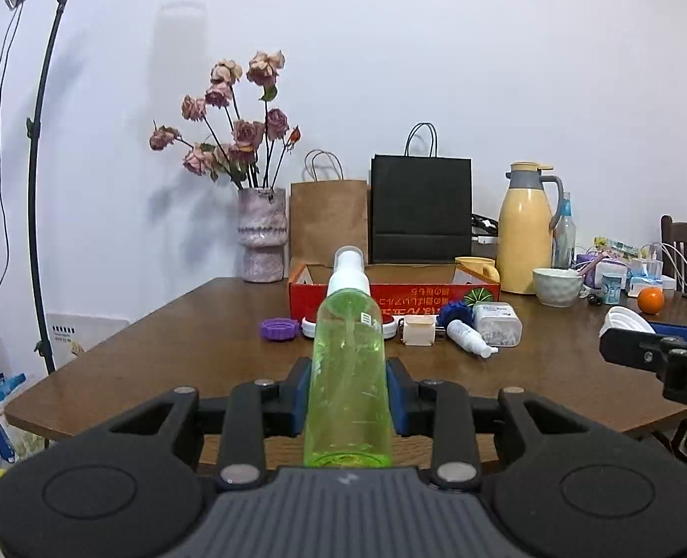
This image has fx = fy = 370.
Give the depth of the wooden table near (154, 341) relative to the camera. It's about 0.48 metres away.
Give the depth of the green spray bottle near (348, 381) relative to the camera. It's about 0.13 metres away.
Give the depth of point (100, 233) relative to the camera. It's about 1.02 metres away.
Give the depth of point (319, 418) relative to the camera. It's about 0.13 metres away.
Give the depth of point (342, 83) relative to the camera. It's about 0.94 metres away.
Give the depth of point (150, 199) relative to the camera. It's about 1.00 metres away.
